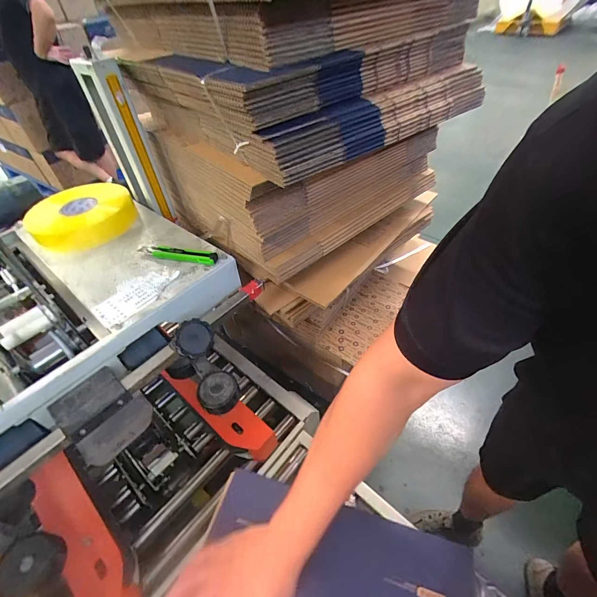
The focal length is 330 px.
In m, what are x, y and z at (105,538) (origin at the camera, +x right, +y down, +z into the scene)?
(-0.384, 0.478, 0.649)

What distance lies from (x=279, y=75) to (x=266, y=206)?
0.682ft

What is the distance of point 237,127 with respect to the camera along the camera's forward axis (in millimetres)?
519

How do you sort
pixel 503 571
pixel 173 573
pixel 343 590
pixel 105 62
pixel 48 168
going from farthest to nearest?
pixel 48 168
pixel 503 571
pixel 173 573
pixel 105 62
pixel 343 590

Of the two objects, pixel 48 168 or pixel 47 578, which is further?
pixel 48 168

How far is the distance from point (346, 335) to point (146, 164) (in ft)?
2.15

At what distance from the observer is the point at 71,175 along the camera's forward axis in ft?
7.07

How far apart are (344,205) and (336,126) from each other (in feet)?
0.70

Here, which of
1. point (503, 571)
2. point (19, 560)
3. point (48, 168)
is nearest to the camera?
point (19, 560)

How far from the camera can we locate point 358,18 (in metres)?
0.55

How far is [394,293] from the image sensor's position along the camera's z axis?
3.364 feet

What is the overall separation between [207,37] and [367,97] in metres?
0.29

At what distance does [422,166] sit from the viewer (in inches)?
35.14

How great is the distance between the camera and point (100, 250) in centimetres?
68.0

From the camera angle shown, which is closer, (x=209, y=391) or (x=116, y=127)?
(x=209, y=391)

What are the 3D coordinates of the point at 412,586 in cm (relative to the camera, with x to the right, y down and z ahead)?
(14.1, 35.6, 40.3)

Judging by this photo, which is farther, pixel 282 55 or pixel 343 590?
pixel 282 55

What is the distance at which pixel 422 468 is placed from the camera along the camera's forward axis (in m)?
1.24

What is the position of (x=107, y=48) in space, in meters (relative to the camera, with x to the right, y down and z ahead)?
(-0.438, -0.573, 0.748)

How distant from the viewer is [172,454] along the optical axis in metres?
0.83

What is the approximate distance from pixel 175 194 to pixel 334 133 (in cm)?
50.1

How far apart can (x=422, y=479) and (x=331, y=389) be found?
19.81 inches

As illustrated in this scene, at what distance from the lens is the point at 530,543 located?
1.00 meters
